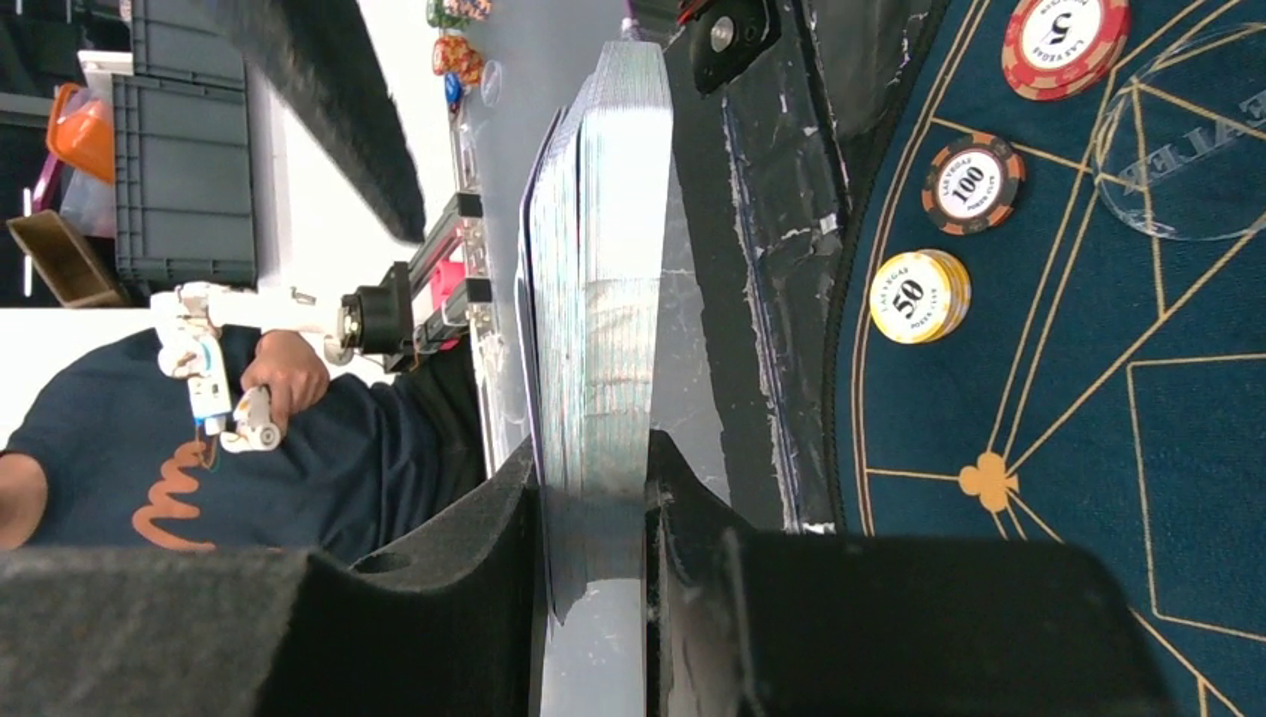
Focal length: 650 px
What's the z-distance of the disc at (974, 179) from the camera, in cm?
26.1

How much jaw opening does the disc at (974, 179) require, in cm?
3.7

